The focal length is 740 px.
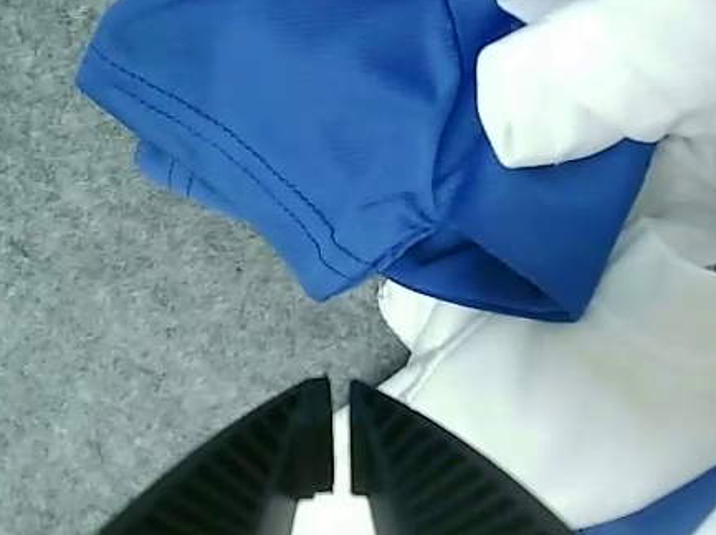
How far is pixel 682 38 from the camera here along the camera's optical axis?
141 mm

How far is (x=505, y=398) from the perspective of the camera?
16.6 cm

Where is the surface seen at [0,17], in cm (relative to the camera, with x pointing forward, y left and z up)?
(24.7, 11.6, 8.1)

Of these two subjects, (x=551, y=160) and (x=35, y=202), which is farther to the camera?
(x=35, y=202)

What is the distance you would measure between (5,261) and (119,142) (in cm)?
5.7

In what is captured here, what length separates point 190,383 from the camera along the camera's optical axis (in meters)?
0.245

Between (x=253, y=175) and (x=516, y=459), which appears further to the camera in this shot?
(x=253, y=175)

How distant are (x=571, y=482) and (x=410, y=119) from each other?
0.094 metres

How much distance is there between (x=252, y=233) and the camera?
0.238 meters

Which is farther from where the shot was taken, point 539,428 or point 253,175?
point 253,175

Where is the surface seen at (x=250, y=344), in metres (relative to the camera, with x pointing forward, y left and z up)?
(0.241, 0.035, -0.025)

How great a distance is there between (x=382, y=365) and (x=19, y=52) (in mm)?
156

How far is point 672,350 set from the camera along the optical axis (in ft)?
0.485

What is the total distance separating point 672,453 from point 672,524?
0.033m

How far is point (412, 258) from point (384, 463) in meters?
0.087

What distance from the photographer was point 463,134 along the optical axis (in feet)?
0.538

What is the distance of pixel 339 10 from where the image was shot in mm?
193

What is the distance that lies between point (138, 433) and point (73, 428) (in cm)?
2.3

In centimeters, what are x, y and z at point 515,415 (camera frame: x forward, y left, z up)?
(16.5, -3.5, -3.3)

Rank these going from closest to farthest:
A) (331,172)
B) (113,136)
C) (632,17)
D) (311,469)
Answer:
1. (311,469)
2. (632,17)
3. (331,172)
4. (113,136)

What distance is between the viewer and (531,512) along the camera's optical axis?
0.093 metres

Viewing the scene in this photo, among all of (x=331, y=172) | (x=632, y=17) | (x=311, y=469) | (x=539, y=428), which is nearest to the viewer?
(x=311, y=469)

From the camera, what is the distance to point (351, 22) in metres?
0.193
